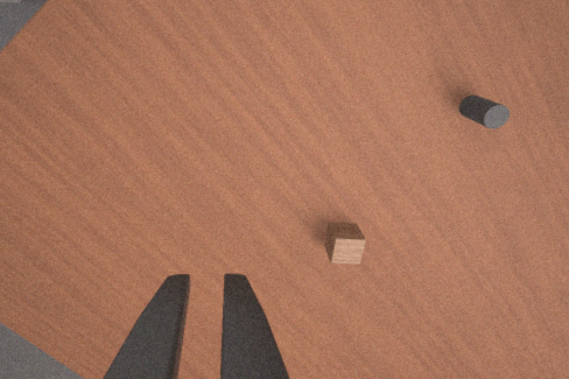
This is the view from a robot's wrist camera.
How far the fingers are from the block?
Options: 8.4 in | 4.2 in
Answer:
8.4 in
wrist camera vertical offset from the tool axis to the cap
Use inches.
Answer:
0.4 in up
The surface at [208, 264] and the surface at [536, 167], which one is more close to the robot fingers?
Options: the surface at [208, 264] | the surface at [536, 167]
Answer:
the surface at [208, 264]
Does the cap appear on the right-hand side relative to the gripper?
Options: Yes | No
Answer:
Yes
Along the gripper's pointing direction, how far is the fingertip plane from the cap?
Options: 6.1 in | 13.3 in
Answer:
6.1 in
